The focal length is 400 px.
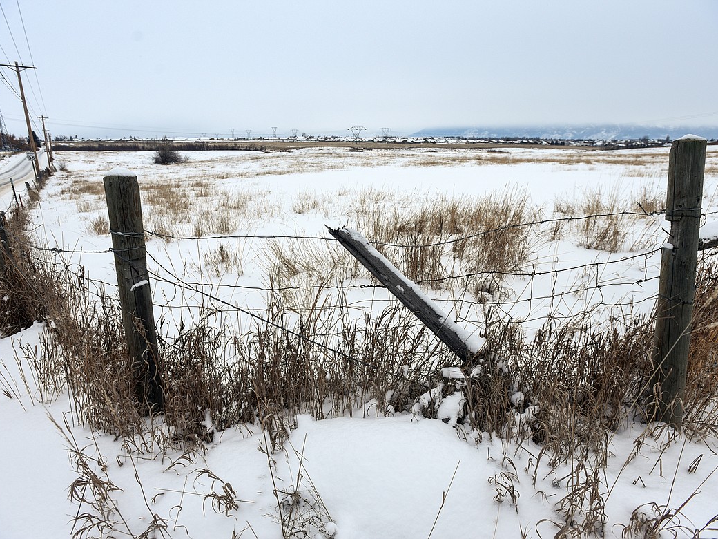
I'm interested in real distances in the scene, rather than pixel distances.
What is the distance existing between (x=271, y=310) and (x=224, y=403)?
2.20ft

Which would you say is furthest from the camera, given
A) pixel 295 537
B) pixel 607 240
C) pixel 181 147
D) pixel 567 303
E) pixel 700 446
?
pixel 181 147

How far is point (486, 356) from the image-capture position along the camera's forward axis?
2362 mm

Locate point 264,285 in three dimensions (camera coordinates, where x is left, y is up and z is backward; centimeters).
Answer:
(126, -22, -534)

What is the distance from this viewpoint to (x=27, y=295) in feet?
14.2

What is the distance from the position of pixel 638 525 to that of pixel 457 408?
96cm

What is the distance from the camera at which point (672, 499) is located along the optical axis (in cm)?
189

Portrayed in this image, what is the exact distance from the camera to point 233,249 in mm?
6871

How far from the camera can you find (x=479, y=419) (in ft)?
7.83

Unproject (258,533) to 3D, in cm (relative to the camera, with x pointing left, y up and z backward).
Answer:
(46, -121, -184)

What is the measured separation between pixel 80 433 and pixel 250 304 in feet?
8.01

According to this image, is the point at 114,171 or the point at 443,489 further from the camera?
the point at 114,171

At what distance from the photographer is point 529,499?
1943 mm

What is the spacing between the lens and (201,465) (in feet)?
7.34

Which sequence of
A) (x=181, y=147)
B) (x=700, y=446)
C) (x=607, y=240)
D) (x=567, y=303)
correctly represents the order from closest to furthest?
(x=700, y=446)
(x=567, y=303)
(x=607, y=240)
(x=181, y=147)

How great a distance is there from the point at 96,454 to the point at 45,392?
45.0 inches

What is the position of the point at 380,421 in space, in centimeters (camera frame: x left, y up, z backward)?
(-13, -91, -242)

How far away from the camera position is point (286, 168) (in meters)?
29.0

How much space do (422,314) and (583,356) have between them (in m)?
1.06

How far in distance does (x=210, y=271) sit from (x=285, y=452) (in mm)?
4238

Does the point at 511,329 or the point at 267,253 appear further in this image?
the point at 267,253

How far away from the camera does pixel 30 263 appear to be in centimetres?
415

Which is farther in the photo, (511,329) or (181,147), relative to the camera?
(181,147)
